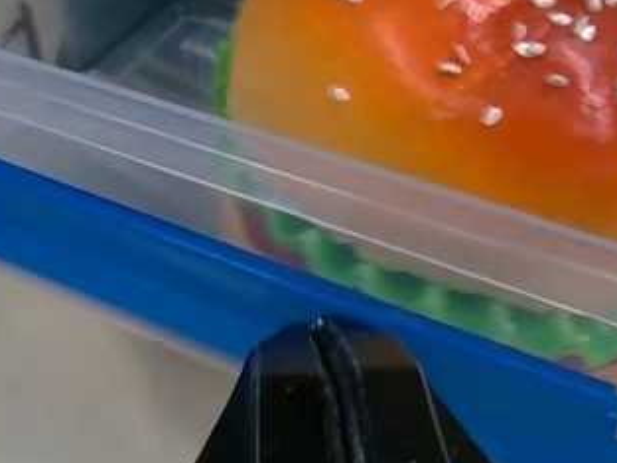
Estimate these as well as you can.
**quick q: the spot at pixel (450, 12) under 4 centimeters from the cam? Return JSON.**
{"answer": false}

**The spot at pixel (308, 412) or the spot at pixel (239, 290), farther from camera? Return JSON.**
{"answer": "spot at pixel (239, 290)"}

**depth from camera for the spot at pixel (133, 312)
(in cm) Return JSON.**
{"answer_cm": 12.2}

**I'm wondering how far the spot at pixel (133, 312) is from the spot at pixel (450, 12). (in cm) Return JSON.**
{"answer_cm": 6.4}

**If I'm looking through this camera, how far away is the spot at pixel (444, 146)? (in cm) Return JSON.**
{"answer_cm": 10.0}

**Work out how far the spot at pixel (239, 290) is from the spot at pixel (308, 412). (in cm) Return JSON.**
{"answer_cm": 4.2}

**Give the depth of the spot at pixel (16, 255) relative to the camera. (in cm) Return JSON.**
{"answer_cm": 12.8}

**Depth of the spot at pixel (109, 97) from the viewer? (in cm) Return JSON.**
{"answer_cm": 11.1}

